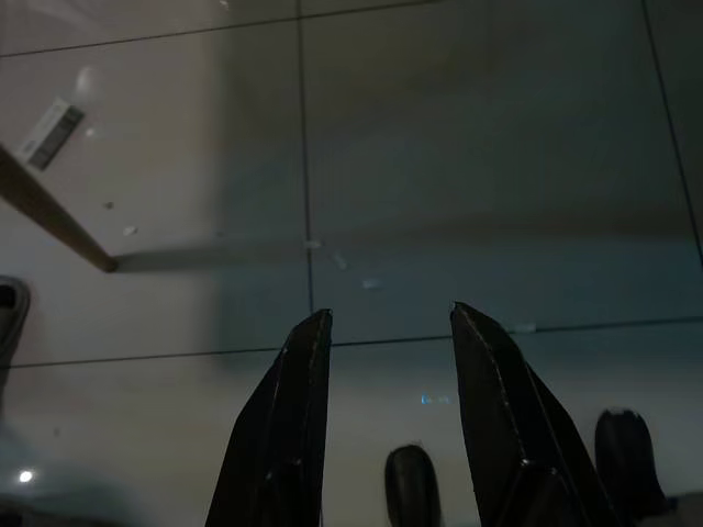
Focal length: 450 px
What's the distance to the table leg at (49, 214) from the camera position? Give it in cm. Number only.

53

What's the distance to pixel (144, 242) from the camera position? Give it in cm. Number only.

74

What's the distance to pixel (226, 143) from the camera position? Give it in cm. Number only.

77

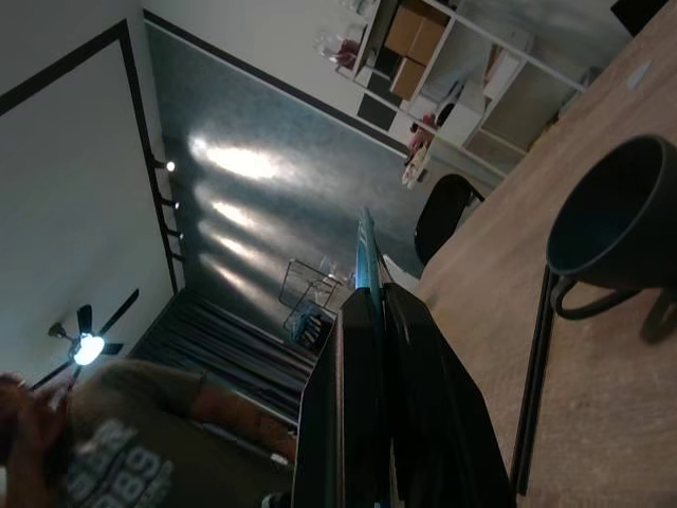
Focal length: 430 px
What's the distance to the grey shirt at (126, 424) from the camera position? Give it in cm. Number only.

83

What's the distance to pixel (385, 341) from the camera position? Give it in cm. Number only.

9

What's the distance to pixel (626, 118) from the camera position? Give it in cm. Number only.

42

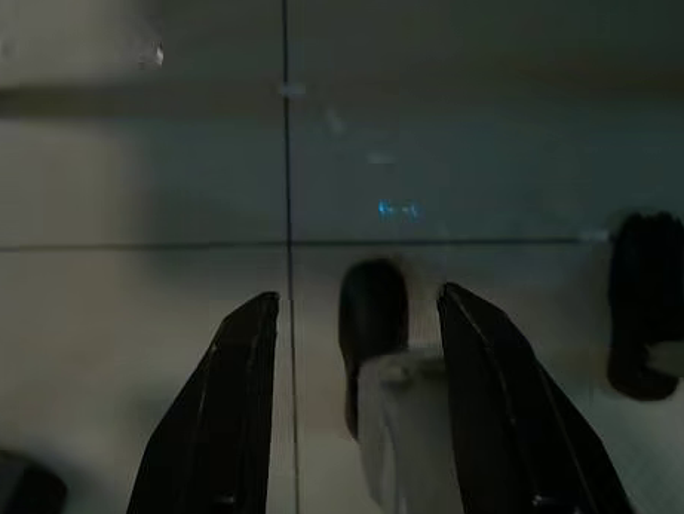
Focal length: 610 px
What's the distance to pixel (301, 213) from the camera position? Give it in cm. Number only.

62

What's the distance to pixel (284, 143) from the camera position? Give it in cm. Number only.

61

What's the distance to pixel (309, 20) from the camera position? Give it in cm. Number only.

59

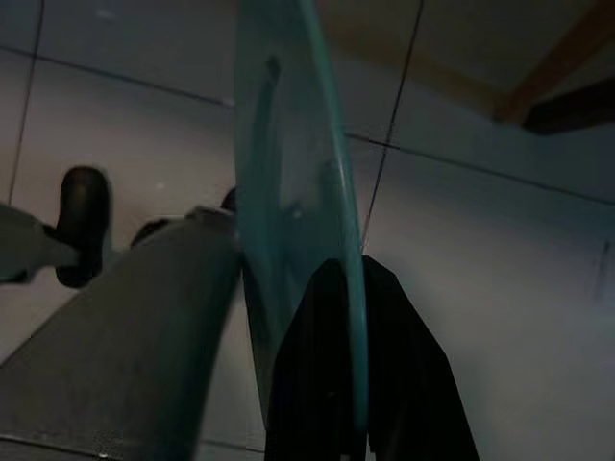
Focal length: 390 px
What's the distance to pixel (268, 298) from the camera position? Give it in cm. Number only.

17

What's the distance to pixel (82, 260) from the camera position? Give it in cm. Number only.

60

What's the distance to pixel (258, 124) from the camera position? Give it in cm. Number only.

17

